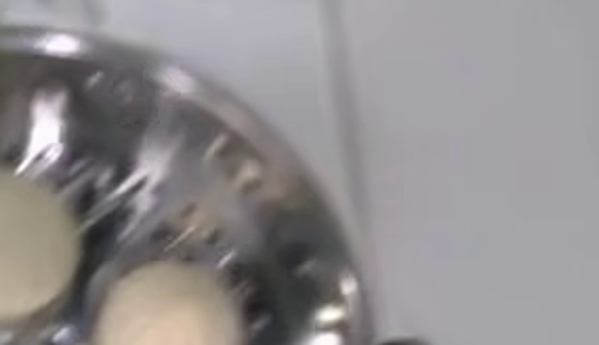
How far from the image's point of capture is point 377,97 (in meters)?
0.702

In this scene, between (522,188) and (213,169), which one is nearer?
(213,169)

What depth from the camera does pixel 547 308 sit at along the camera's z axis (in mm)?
442

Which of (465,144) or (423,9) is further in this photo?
(423,9)

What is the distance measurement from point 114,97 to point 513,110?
278 millimetres

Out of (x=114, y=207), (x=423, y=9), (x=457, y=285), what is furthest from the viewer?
(x=423, y=9)

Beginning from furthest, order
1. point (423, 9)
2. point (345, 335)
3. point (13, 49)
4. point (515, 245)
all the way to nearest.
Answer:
point (423, 9) > point (515, 245) > point (13, 49) > point (345, 335)

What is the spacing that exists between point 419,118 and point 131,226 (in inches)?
12.57

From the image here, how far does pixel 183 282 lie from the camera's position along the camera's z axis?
0.333m

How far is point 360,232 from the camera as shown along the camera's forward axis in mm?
650

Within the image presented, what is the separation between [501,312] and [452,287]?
0.061m

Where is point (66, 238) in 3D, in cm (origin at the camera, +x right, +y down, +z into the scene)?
(-11.7, 3.3, 34.0)

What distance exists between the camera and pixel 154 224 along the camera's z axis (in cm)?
38.7

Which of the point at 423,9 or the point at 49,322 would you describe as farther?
the point at 423,9

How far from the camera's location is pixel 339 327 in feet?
1.071

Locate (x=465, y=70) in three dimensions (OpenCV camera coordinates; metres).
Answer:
(0.128, -0.078, 0.564)

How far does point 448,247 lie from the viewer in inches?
21.74

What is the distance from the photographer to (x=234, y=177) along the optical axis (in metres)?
0.382

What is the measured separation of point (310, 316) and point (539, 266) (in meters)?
0.188

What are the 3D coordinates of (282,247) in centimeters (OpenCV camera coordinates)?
(-0.9, 3.9, 36.3)

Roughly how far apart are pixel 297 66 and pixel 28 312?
46.4 centimetres

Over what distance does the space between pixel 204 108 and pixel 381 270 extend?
311mm

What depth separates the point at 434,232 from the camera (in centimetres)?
57.4
